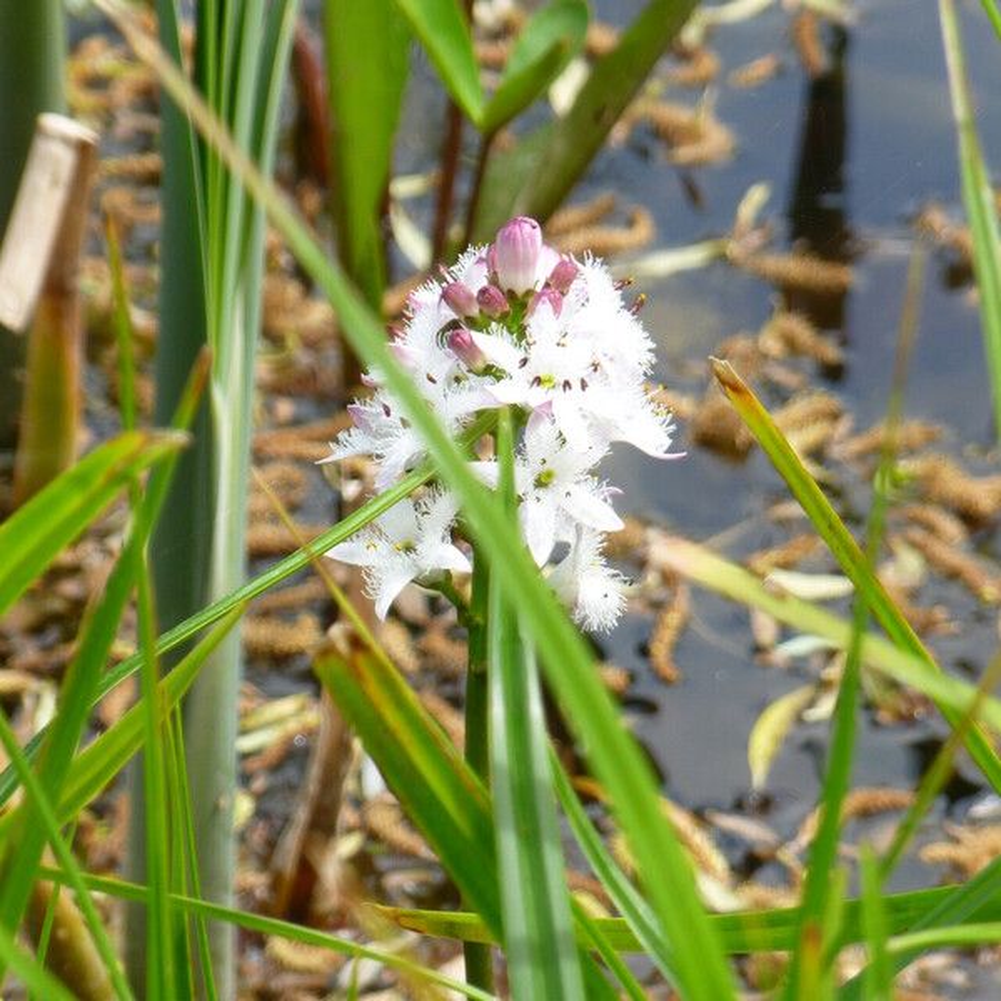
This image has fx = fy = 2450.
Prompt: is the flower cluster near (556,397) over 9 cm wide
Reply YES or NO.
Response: NO

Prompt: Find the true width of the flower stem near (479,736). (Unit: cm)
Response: 0.4 cm

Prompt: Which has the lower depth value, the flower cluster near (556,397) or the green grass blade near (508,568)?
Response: the green grass blade

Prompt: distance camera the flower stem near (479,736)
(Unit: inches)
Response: 20.6 in

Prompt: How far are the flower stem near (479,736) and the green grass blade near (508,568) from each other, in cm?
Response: 12.7 cm

